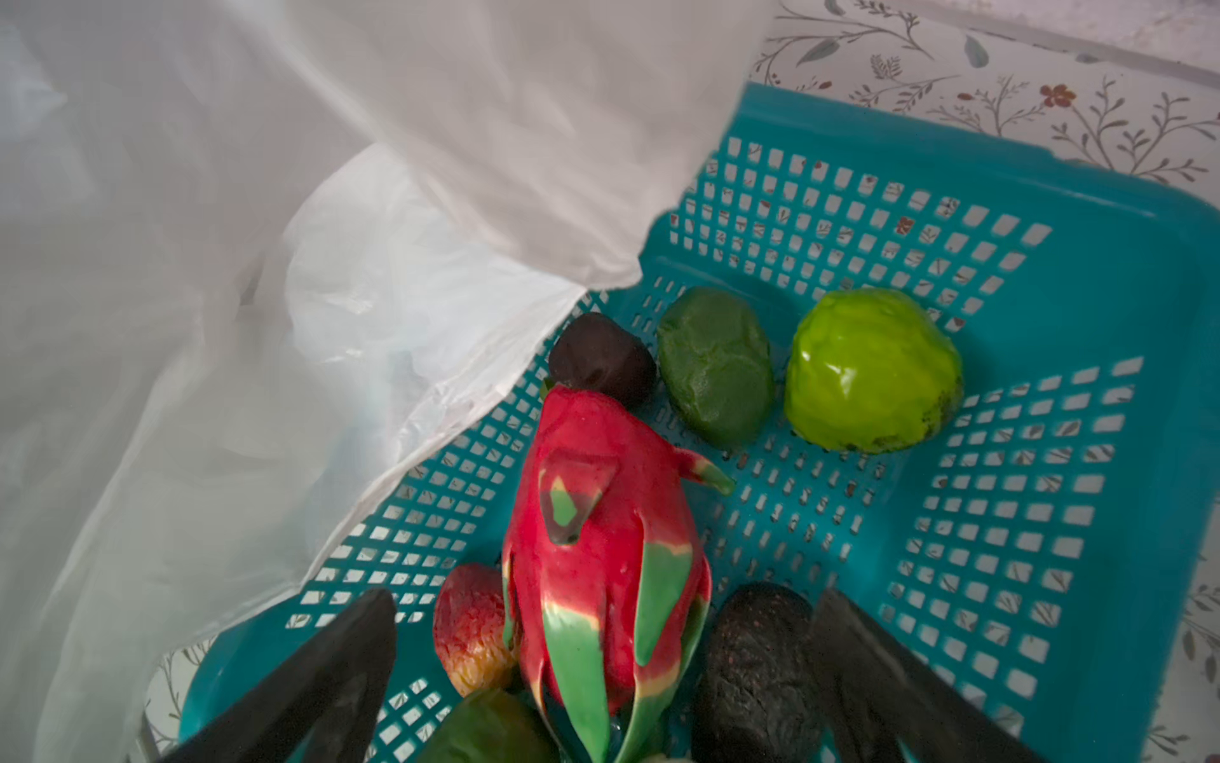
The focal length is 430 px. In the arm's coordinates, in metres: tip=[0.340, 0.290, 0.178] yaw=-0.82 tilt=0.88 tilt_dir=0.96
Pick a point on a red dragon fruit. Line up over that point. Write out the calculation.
Red dragon fruit: at (601, 528)
Where the gripper would land: (647, 593)
Gap right in the picture: about -0.015 m
Gap up in the picture: about 0.021 m
Picture right, in the arm's axes = (cos(yaw), sin(yaw)) = (cos(-0.82), sin(-0.82)) = (0.682, -0.731)
Picture up, in the arm's axes = (-sin(yaw), cos(yaw)) = (0.731, 0.682)
Move = gap right * picture right + gap up * picture up = -0.015 * (0.682, -0.731) + 0.021 * (0.731, 0.682) = (0.005, 0.025) m
Goal = tip + move = (0.340, 0.290) + (0.005, 0.025) = (0.345, 0.315) m
Length of the move = sqrt(0.005^2 + 0.025^2) = 0.025 m
Lined up to begin with (within 0.02 m)? 0.025 >= 0.02, so no
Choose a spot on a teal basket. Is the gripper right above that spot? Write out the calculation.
Teal basket: at (990, 231)
Where the gripper would land: (647, 593)
Gap right in the picture: about 0.147 m
Gap up in the picture: about 0.125 m
Picture right, in the arm's axes = (cos(yaw), sin(yaw)) = (cos(-0.82), sin(-0.82)) = (0.682, -0.731)
Picture up, in the arm's axes = (-sin(yaw), cos(yaw)) = (0.731, 0.682)
Move = gap right * picture right + gap up * picture up = 0.147 * (0.682, -0.731) + 0.125 * (0.731, 0.682) = (0.192, -0.022) m
Goal = tip + move = (0.340, 0.290) + (0.192, -0.022) = (0.532, 0.268) m
Length of the move = sqrt(0.192^2 + (-0.022)^2) = 0.193 m
Lined up (within 0.02 m)? 0.193 >= 0.02, so no
